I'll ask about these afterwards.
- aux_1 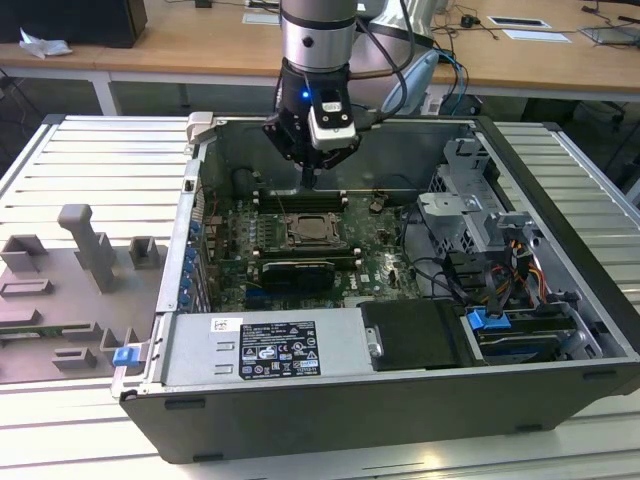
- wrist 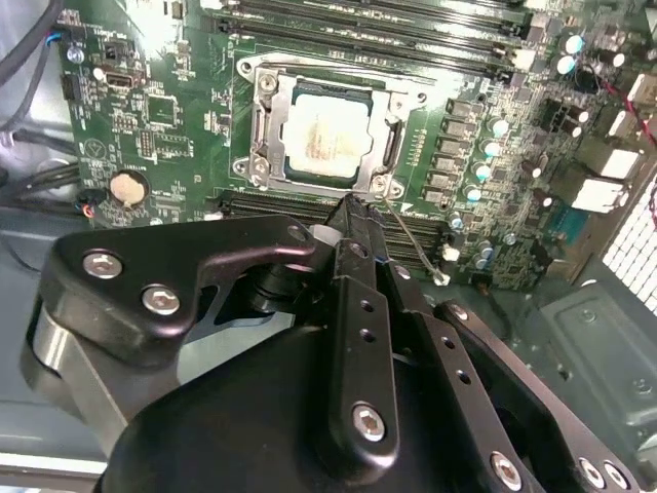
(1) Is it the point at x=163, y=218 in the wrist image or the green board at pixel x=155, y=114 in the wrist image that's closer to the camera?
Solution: green board at pixel x=155, y=114 in the wrist image
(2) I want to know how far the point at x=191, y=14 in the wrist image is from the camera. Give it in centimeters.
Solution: 19.8
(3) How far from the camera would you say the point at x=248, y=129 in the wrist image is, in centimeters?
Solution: 22.8
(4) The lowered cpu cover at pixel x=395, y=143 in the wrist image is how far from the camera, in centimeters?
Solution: 22.8
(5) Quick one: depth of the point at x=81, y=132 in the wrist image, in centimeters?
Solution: 22.9
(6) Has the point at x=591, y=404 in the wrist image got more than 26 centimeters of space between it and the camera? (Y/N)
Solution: N
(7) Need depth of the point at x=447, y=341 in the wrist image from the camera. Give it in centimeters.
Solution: 9.5
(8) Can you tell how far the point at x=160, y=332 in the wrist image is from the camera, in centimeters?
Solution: 6.5
